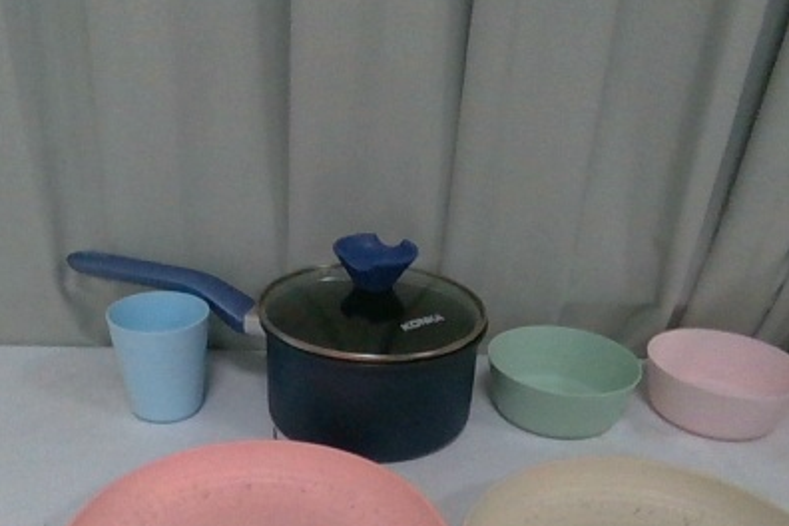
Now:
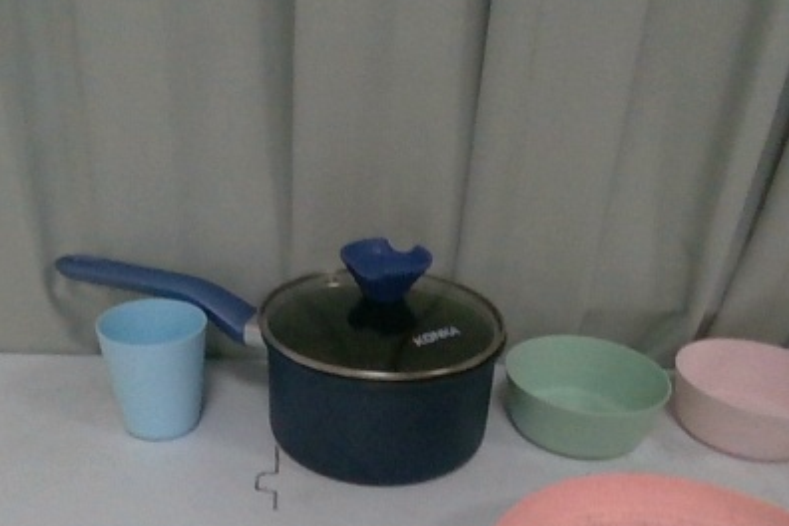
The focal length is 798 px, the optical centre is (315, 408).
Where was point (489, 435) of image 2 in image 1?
[473, 417]
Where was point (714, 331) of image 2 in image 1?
[685, 322]
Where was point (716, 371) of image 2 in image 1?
[685, 358]
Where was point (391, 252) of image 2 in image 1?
[380, 246]
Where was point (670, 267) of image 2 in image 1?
[642, 262]
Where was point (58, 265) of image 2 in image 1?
[70, 261]
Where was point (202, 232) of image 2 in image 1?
[204, 229]
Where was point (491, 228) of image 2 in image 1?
[474, 225]
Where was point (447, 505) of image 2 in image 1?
[433, 480]
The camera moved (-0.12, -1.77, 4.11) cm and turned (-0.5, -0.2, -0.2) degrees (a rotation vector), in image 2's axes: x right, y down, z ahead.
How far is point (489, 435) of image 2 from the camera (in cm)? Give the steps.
Same point in image 1: (473, 417)
Lens distortion: small
Without the rotation = (473, 417) rotated by (0.5, 0.2, 0.2) degrees = (476, 411)
Parallax in y = 411 - 435 = -24 px
Pixels from centre = 411 - 408 = 3 px
Depth = (focal length * move down - pixels from centre * move ahead) / parallax = (798 * (-1.77) - 3 * 4.11) / (-24) = (-1412.46 - 12.33) / (-24) = -1424.79 / (-24) = 59.4 cm
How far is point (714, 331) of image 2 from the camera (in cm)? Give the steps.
Same point in image 1: (685, 322)
Lens distortion: small
Without the rotation = (685, 322) rotated by (0.5, 0.2, 0.2) degrees = (689, 316)
Parallax in x = 689 - 714 = -25 px
Pixels from centre = 689 - 315 = 374 px
Depth = (focal length * move right - pixels from centre * move ahead) / parallax = (798 * (-0.12) - 374 * 4.11) / (-25) = (-95.76 - 1537.14) / (-25) = -1632.9 / (-25) = 65.3 cm
